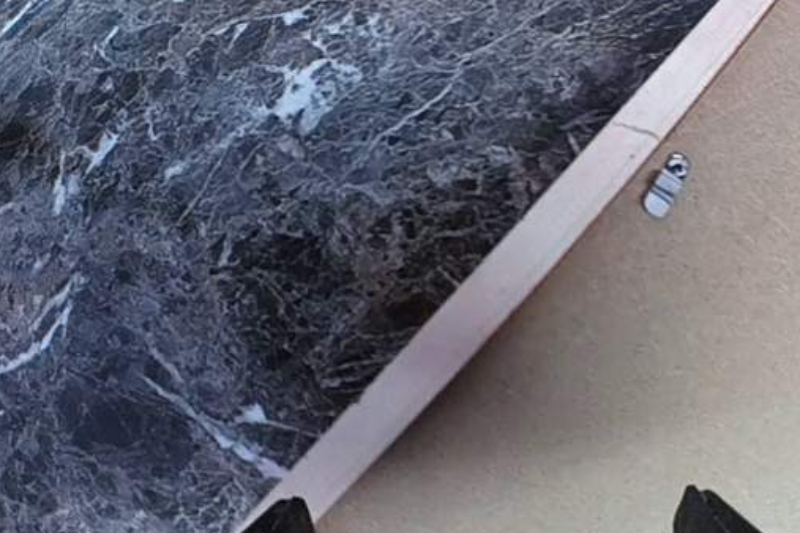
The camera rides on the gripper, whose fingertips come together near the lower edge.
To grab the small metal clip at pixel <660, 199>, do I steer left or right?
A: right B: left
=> A
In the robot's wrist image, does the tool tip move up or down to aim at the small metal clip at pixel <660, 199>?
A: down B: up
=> B
